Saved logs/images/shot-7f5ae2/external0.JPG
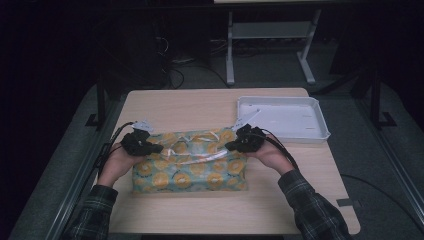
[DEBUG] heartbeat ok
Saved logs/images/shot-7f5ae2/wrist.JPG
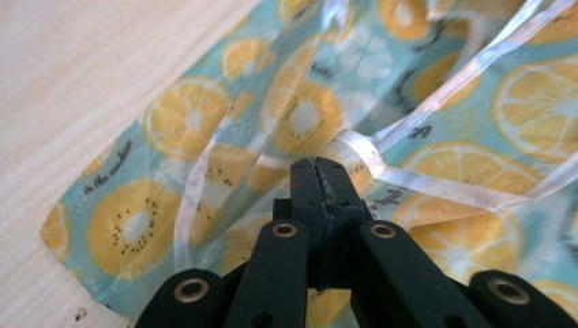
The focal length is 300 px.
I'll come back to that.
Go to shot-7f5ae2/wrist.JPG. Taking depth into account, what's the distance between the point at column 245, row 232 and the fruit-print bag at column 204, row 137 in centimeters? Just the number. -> 6
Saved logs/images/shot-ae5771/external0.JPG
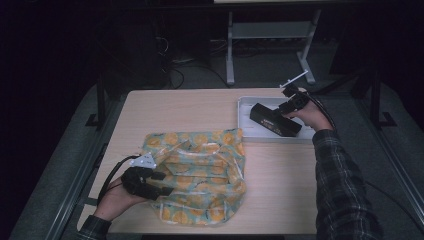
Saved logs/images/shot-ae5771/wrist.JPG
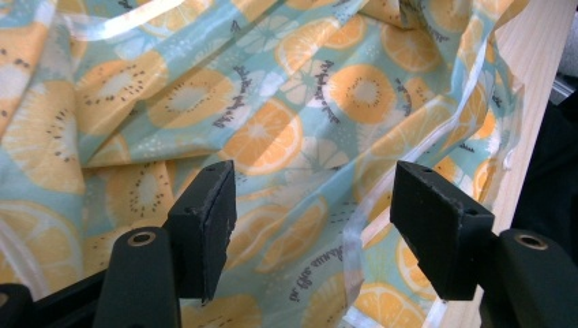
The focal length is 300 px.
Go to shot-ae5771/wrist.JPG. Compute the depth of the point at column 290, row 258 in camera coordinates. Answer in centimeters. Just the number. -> 12
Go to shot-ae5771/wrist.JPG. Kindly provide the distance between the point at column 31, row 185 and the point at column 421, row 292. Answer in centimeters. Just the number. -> 18
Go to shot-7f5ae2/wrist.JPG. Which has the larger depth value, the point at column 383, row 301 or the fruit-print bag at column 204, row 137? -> fruit-print bag at column 204, row 137
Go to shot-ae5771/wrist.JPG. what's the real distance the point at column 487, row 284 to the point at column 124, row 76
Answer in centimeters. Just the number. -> 16
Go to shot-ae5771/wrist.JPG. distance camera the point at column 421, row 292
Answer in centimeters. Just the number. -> 16
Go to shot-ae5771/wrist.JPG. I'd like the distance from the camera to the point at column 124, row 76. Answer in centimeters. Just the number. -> 14
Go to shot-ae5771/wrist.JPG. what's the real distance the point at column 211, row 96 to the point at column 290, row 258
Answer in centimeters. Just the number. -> 10
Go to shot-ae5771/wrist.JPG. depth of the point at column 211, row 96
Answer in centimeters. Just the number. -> 17
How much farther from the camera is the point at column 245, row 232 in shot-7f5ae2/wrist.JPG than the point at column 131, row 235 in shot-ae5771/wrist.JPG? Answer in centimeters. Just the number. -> 9
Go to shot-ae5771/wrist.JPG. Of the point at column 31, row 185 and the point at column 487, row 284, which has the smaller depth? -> point at column 487, row 284
